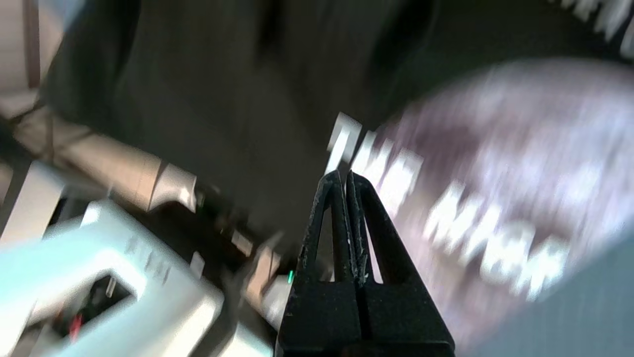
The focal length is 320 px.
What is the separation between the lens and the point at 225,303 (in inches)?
14.55

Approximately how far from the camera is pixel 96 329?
267mm

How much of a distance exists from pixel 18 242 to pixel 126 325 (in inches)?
9.41

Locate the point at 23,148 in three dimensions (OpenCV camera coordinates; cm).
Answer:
(-36.0, -3.8, 38.5)

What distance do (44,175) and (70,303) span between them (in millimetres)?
158

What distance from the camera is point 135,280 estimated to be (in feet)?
1.067

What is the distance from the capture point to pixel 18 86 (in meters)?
1.249

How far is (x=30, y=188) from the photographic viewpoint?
38.3 cm

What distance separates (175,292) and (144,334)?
0.167 feet

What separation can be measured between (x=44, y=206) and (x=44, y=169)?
0.145 feet

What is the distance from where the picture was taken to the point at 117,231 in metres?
0.352

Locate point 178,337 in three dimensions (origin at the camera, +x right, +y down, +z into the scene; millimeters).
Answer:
(-144, 163, 326)

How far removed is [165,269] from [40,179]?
196 millimetres

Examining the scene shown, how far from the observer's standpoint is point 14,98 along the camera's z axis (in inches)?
49.05

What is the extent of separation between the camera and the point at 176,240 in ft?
1.284

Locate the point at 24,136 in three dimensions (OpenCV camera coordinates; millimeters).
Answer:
(-373, -55, 400)

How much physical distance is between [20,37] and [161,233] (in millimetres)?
1341

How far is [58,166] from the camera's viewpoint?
15.54 inches
